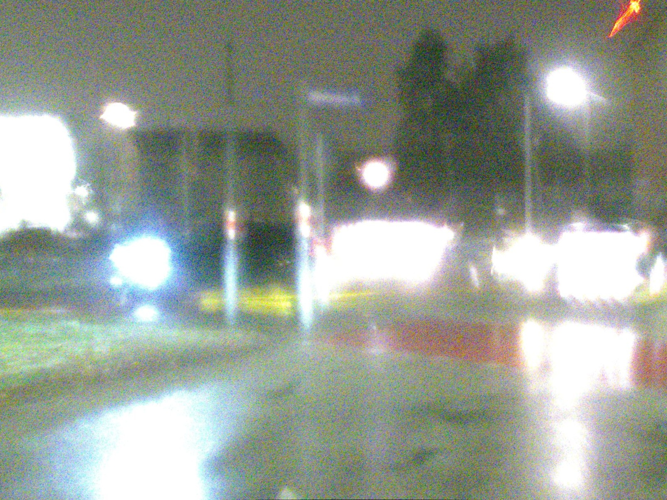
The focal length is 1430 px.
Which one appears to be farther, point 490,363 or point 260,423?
point 490,363

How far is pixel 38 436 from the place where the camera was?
1040 centimetres

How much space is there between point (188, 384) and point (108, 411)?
5.47 ft

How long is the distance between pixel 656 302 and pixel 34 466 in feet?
71.0

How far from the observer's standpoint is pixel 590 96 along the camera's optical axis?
96.1 ft

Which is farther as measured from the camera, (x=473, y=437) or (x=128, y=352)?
(x=128, y=352)

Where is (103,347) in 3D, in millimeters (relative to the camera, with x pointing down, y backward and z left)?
(1028, -15251, 2453)

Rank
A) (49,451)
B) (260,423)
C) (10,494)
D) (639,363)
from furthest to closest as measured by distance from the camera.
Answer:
(639,363) > (260,423) > (49,451) > (10,494)

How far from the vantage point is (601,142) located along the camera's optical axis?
95.7 ft

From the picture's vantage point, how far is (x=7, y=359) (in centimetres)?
1391

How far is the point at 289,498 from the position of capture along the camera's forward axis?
25.9 feet

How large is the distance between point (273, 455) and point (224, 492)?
47.8 inches

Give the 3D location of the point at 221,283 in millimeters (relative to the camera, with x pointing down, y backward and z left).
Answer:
(668, -28278, 2218)

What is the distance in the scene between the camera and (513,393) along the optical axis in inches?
500

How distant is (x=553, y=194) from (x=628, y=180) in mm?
1672

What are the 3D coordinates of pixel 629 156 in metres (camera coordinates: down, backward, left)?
(-1.89, -29.10, -6.04)

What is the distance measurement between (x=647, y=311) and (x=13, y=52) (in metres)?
18.7

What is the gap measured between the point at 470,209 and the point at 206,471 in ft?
184

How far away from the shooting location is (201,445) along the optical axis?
32.2ft

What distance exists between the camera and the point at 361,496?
8068mm

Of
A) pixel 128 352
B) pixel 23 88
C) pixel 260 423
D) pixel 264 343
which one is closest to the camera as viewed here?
pixel 260 423

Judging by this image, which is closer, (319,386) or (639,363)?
(319,386)

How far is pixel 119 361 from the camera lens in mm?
14628
